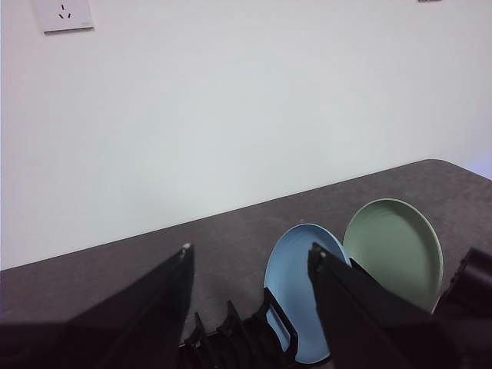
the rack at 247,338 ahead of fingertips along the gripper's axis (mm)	280
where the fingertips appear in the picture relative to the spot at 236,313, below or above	above
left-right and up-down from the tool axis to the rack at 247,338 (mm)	left: 7; down: 312
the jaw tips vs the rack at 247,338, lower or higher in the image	higher
